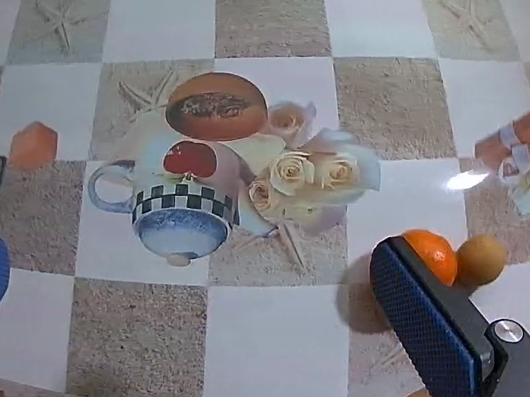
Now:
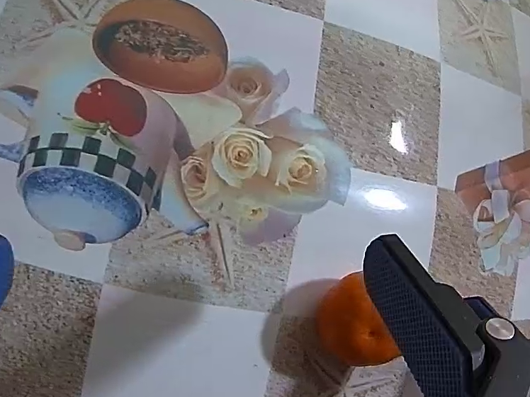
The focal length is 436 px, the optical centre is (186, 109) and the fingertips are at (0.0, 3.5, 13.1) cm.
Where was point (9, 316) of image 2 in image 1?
[142, 325]
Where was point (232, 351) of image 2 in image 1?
[315, 319]
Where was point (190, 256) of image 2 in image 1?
[268, 253]
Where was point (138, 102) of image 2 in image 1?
[208, 152]
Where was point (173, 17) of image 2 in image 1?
[220, 85]
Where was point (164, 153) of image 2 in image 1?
[234, 183]
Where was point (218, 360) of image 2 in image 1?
[306, 329]
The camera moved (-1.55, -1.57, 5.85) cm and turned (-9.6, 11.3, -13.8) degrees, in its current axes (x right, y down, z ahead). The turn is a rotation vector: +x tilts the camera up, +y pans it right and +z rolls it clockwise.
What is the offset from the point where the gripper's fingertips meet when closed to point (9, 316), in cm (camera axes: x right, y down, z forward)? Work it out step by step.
Match in image 1: (142, 325)
Lens distortion: too large to triangulate
Depth by eye: about 13.3 cm
Right of the camera: about -6.3 cm
Down from the camera: about 7.4 cm
From the fingertips = (right, down, depth) - fingertips = (-6.3, 7.4, 13.3) - (0.0, 3.5, 13.1) = (-6.3, 3.9, 0.2) cm
Would closing now pinch that exact spot? no
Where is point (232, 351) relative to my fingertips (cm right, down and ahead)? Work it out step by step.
Match in image 1: (315, 319)
Lens distortion: significant, but it mostly cancels in the depth
With the camera's turn undone = (315, 319) rotated by (9.6, -11.3, 13.8) degrees = (181, 243)
Shift in y = 243 - 351 = -108 px
Pixels from centre = 243 - 109 = 134 px
Depth = (focal length * move down - pixels from centre * move ahead) / shift = (436 * (-1.57) - 134 * 5.85) / (-108) = (-684.52 - 783.9) / (-108) = -1468.42 / (-108) = 13.6 cm
Right of the camera: about 1.6 cm
Down from the camera: about 8.5 cm
From the fingertips = (right, down, depth) - fingertips = (1.6, 8.5, 13.6) - (0.0, 3.5, 13.1) = (1.6, 5.0, 0.5) cm
Would closing now pinch that exact spot? no
